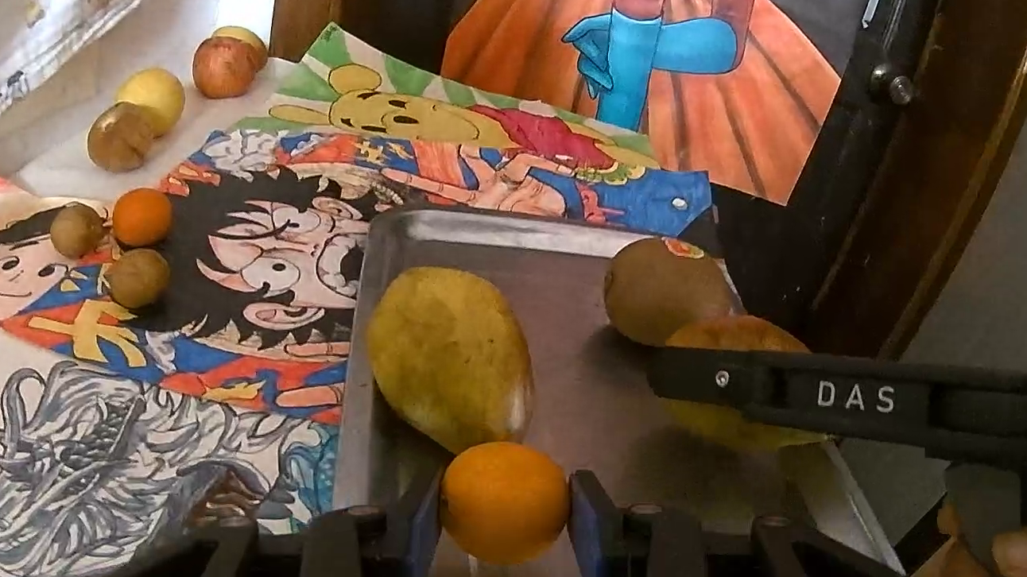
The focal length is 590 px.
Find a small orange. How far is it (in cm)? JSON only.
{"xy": [505, 494], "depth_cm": 12.9}
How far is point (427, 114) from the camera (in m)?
0.518
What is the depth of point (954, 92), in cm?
62.9
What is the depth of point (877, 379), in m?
0.131
